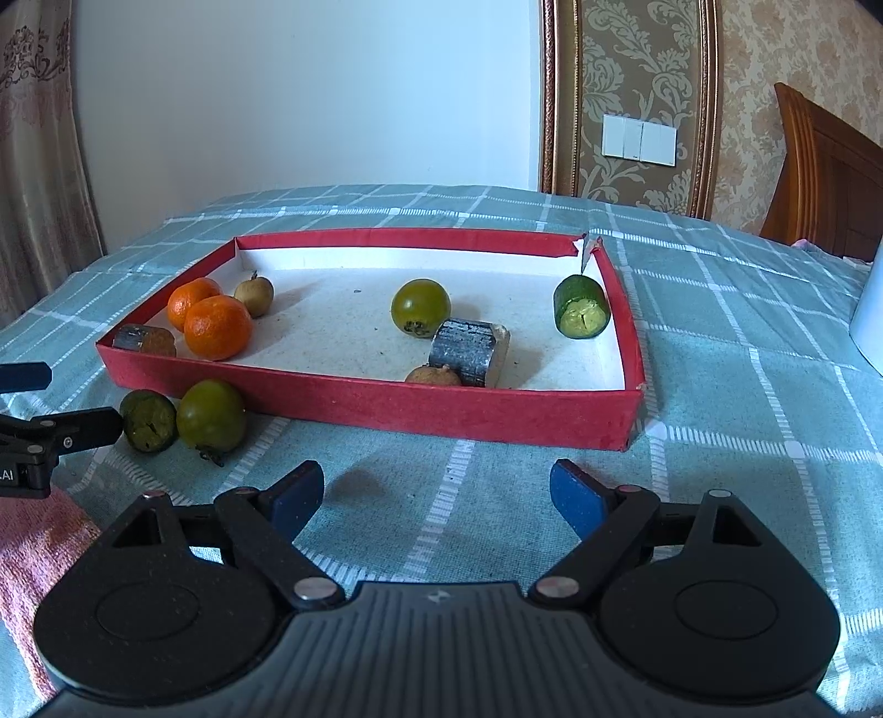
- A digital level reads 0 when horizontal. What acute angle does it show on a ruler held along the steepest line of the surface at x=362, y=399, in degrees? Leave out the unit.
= 84
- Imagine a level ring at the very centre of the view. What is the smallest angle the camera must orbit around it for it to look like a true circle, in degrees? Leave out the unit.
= 55
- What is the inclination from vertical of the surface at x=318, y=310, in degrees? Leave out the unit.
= 89
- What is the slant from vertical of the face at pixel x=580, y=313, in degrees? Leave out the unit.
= 10
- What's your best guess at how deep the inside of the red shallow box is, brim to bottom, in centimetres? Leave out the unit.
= 3.2
